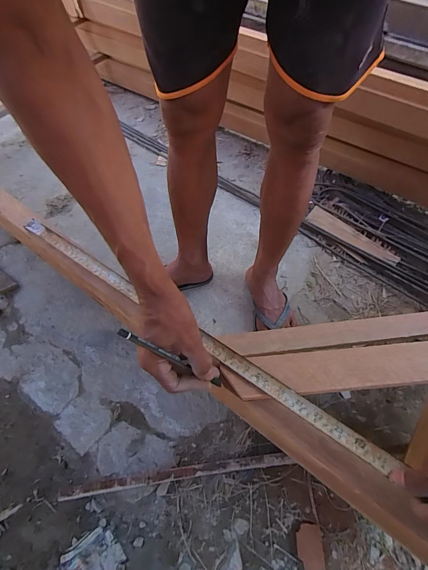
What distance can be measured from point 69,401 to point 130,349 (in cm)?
18.3

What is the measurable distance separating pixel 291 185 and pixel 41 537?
0.860 metres

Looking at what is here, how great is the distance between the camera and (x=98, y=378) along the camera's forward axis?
78.5 cm

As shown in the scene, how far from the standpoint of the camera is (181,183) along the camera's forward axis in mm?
687

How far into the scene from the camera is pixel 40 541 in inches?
24.40

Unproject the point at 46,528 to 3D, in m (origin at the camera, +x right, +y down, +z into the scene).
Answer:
(-0.336, 0.489, 0.630)

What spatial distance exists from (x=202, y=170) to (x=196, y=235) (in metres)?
0.170

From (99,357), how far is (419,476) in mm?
706

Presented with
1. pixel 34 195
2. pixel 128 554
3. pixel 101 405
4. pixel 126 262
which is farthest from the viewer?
pixel 34 195

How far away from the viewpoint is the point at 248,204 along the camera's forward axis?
42.29 inches

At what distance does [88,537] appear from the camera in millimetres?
623

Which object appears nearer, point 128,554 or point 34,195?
point 128,554

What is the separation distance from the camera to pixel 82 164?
297 mm

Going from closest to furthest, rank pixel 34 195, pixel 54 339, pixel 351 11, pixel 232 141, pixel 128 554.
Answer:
pixel 351 11, pixel 128 554, pixel 54 339, pixel 34 195, pixel 232 141

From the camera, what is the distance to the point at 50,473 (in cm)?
68.2

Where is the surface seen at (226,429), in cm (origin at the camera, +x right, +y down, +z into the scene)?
(2.8, 33.0, 71.4)

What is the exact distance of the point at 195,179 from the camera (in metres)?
0.687

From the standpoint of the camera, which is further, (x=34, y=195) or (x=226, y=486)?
(x=34, y=195)

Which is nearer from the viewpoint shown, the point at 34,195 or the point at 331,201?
the point at 331,201

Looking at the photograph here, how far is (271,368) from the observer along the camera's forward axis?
404 mm

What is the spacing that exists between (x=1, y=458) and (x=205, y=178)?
771 mm

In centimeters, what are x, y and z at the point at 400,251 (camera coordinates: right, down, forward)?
(56.2, -10.0, 94.4)

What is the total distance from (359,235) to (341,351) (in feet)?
2.172
